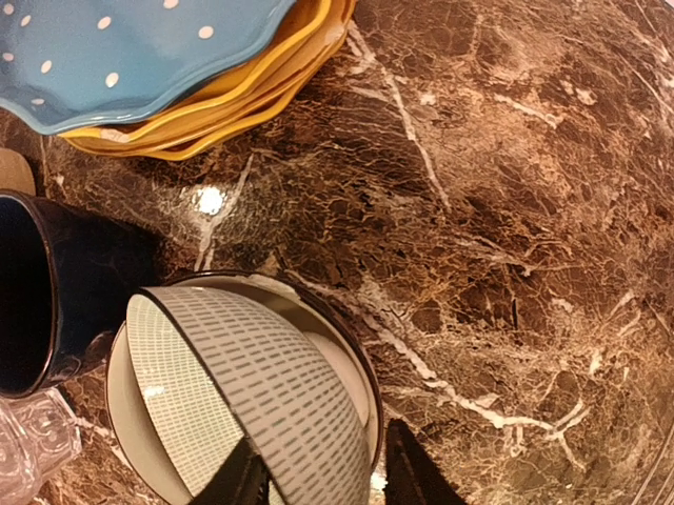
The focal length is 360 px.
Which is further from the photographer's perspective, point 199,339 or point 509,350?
point 509,350

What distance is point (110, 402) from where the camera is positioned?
4.58 inches

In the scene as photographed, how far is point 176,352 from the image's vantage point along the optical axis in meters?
0.120

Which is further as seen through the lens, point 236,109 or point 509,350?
point 509,350

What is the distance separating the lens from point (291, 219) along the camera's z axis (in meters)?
0.182

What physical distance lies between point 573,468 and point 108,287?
0.283 metres

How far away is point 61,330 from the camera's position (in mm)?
104

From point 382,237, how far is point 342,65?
9.8 cm

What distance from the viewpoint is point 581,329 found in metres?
0.169

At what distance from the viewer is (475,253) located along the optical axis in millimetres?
175

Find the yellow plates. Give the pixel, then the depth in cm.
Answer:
(242, 105), 14.5 cm

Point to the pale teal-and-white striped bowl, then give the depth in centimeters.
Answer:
(253, 389), 7.4 centimeters

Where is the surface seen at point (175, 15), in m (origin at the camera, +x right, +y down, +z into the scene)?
(-0.071, -0.111, 0.133)

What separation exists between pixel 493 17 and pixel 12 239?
302mm

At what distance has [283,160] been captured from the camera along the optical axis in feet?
0.600

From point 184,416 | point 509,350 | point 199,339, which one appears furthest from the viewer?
point 509,350

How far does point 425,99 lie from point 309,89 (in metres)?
0.064

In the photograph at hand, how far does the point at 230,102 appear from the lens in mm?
136

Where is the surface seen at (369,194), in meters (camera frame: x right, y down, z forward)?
(0.021, -0.030, 0.179)
